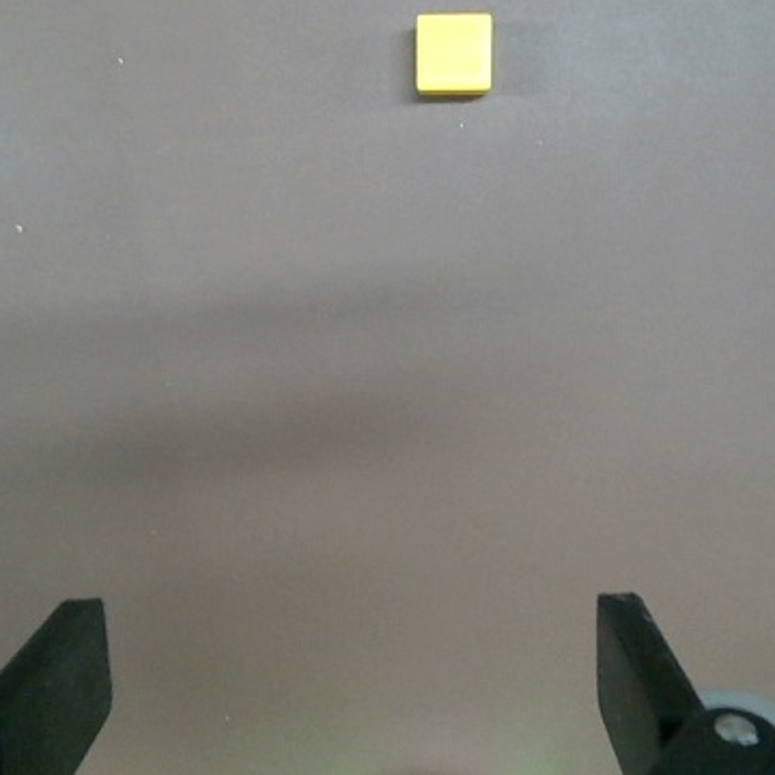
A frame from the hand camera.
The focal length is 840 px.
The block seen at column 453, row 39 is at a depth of 56.0cm.
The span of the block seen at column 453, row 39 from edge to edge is 4.9cm.
